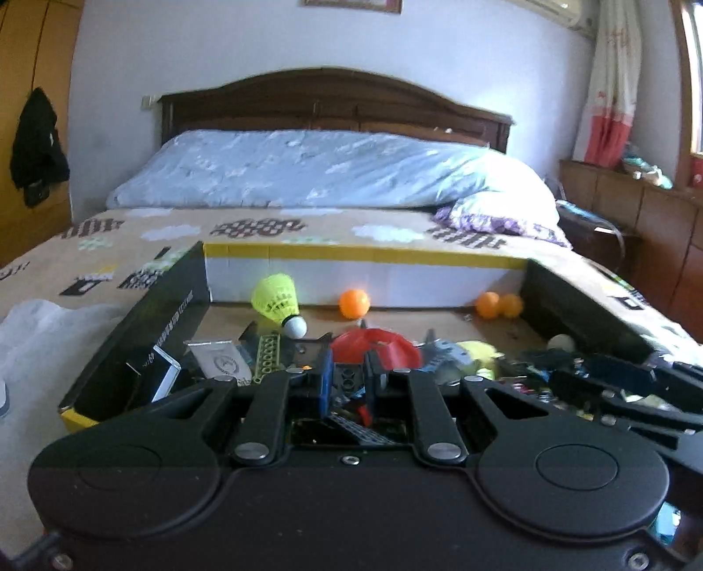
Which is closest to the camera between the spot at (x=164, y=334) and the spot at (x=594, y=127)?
the spot at (x=164, y=334)

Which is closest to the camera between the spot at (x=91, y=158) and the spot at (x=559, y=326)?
the spot at (x=559, y=326)

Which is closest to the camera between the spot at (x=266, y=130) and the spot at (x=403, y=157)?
the spot at (x=403, y=157)

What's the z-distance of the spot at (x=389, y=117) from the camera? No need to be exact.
1.7 m

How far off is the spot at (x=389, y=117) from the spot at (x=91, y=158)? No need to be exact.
2.1 m

